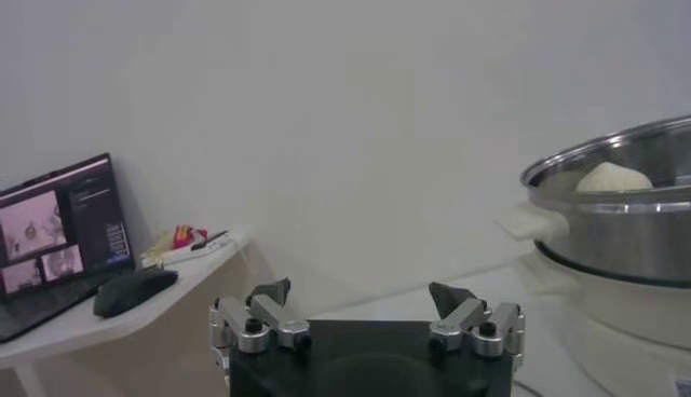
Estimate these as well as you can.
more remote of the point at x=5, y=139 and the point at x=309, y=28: the point at x=5, y=139
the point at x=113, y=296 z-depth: 44.0cm
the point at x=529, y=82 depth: 60.6cm
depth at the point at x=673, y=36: 56.3cm
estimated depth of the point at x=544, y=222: 31.0cm
